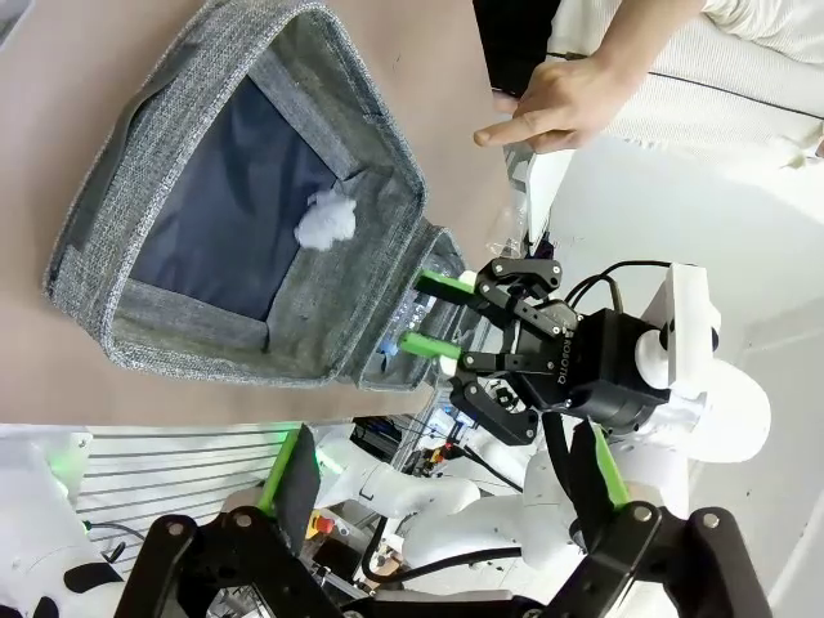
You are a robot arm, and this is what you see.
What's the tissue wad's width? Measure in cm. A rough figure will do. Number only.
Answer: 5
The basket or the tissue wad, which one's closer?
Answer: basket
